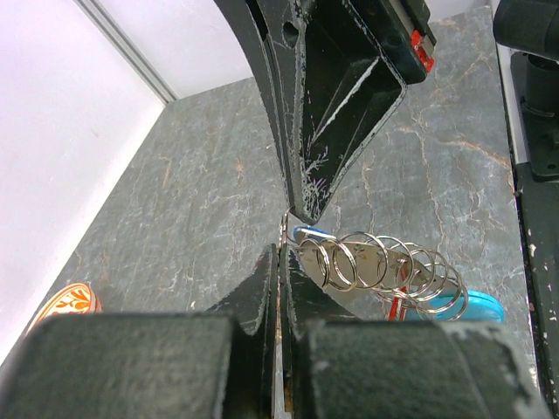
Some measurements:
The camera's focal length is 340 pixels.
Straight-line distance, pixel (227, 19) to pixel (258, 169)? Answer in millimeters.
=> 377 mm or so.
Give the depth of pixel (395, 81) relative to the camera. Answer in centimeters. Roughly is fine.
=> About 16 cm from the camera.
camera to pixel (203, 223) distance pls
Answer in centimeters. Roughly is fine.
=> Roughly 51 cm.
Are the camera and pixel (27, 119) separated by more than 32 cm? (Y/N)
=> Y
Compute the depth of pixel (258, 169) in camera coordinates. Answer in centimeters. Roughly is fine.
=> Roughly 53 cm from the viewpoint.
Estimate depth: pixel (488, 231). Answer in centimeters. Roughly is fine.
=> 32 cm or so.
